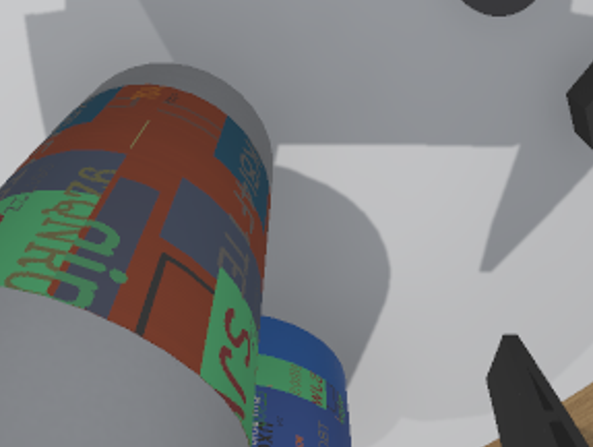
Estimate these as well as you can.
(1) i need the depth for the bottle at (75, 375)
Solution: 3.9 centimeters
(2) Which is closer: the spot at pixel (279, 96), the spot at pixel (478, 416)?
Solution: the spot at pixel (279, 96)
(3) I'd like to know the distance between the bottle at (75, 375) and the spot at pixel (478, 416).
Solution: 17.4 centimeters
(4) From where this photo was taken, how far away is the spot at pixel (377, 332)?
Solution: 14.9 centimeters
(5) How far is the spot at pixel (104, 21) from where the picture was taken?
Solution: 9.8 centimeters
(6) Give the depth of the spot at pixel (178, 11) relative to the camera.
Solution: 9.8 centimeters
